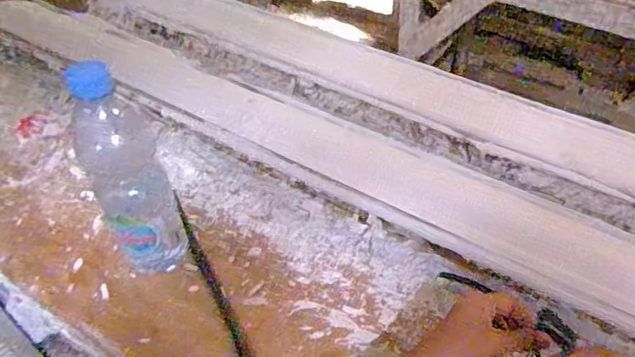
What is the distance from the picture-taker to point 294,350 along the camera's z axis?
48.1 centimetres

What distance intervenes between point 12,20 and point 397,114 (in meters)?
0.795

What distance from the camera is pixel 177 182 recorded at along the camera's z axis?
2.221 feet

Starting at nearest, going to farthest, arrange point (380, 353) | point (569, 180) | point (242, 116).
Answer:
point (380, 353) → point (569, 180) → point (242, 116)

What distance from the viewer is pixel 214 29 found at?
2.984 feet

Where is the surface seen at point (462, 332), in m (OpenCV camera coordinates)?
(0.153, 0.162, 0.480)

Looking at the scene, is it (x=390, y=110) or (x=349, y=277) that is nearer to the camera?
(x=349, y=277)

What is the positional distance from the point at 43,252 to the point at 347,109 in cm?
44.9

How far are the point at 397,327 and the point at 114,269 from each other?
0.322 metres

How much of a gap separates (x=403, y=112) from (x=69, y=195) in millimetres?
471

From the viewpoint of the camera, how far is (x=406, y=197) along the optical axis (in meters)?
0.604

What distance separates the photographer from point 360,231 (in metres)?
0.590

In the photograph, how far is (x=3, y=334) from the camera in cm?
141.2

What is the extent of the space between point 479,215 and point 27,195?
0.583 meters

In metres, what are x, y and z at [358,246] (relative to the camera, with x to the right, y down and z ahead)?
(0.052, 0.082, 0.572)

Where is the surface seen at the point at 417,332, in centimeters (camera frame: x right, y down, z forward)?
(10.6, 16.2, 48.6)

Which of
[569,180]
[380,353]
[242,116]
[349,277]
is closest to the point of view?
[380,353]

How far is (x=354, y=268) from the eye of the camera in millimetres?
552

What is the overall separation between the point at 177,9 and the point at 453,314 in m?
0.738

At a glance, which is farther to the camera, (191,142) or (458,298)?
(191,142)

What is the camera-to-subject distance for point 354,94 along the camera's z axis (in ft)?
2.505

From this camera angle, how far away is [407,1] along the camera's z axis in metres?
1.636

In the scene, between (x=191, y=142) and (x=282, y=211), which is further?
(x=191, y=142)
